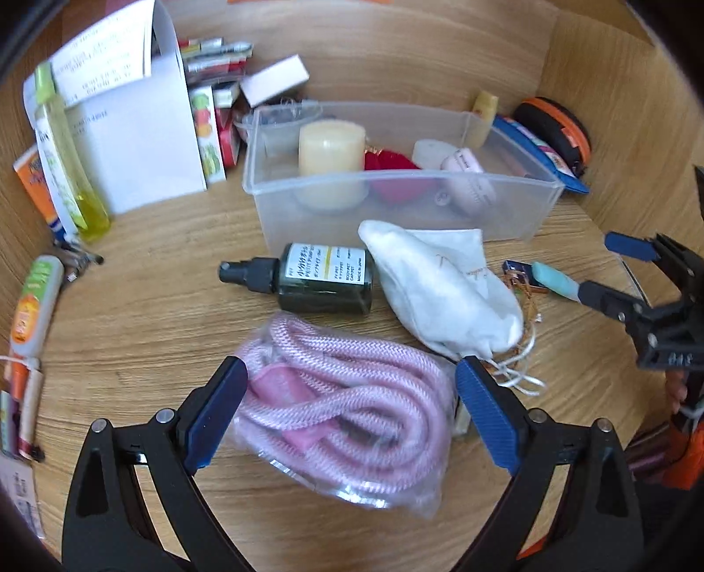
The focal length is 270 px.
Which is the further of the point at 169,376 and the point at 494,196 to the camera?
the point at 494,196

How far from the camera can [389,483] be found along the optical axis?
3.63 inches

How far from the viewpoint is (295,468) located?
0.328ft

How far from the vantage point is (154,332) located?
147 mm

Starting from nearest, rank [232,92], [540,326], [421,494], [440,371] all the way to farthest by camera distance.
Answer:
[421,494]
[440,371]
[540,326]
[232,92]

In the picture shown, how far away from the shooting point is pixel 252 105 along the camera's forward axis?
23.2 cm

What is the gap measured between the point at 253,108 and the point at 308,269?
0.736 feet

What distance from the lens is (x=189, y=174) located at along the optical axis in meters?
0.228

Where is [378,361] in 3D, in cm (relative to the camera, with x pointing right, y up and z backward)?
(1.3, -3.8, -13.1)

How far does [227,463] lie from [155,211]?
0.249 meters

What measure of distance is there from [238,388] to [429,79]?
1.456 ft

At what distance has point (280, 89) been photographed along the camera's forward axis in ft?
0.749

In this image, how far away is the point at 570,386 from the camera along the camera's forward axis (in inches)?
5.71

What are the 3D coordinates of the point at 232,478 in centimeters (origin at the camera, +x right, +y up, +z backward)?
(-6.2, -10.0, -10.4)

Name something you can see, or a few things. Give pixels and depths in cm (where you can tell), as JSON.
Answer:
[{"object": "clear bag", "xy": [348, 405]}, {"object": "dark spray bottle", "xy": [317, 282], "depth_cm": 14.1}, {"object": "yellow-green bottle", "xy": [66, 150]}, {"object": "white drawstring pouch", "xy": [445, 286], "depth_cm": 12.7}]

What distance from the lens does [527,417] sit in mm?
63

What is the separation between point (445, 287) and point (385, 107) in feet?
0.731
